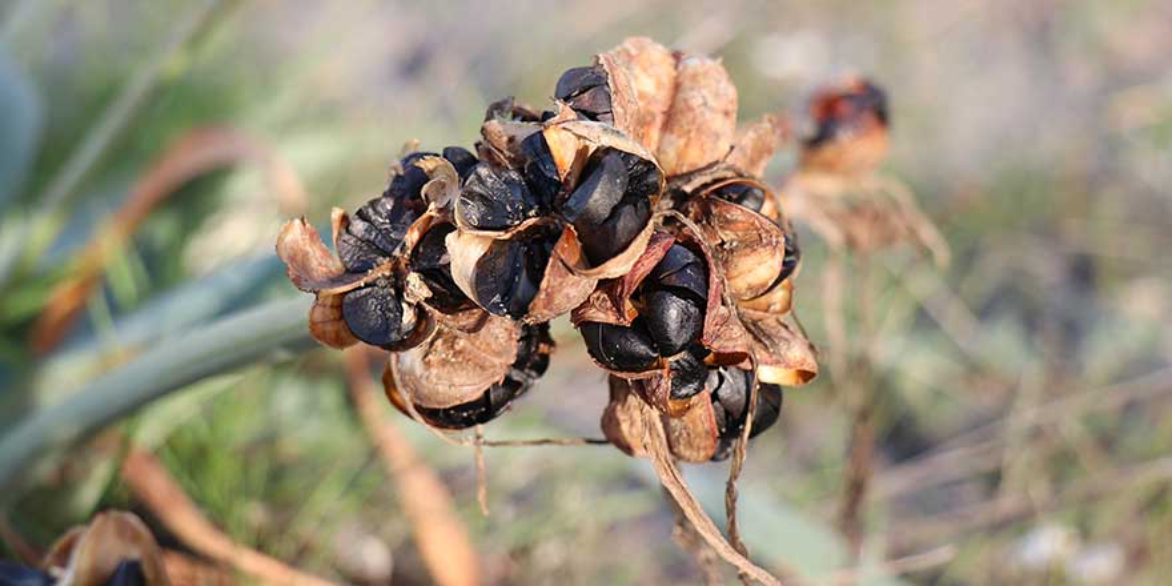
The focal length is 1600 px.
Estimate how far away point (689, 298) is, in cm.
25.4
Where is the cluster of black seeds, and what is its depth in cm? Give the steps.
Location: (661, 324)
Edges: (634, 372), (699, 255)
Apparent span = √((699 - 634)² + (372 - 255)²) = 134 px
Actual span ≈ 2.1 cm
Depth = focal length × actual span / apparent span = 1600 × 2.1 / 134 = 25.1 cm
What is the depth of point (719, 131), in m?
0.289
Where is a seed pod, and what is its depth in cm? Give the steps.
Location: (662, 316)
Edges: (584, 336), (723, 301)
Apparent span = √((723 - 584)² + (336 - 301)²) = 143 px
Actual span ≈ 2.3 cm
Depth = focal length × actual span / apparent span = 1600 × 2.3 / 143 = 25.7 cm
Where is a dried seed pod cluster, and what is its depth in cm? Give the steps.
Location: (581, 251)
Edges: (293, 279), (797, 243)
Apparent span = √((797 - 293)² + (279 - 243)²) = 505 px
Actual span ≈ 8.3 cm
Depth = focal length × actual span / apparent span = 1600 × 8.3 / 505 = 26.3 cm
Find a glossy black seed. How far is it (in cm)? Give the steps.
Location: (438, 271)
Edges: (428, 231), (449, 312)
Apparent span = √((449 - 428)² + (312 - 231)²) = 84 px
Actual span ≈ 1.4 cm
Depth = focal length × actual span / apparent span = 1600 × 1.4 / 84 = 26.7 cm
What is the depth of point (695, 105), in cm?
29.1
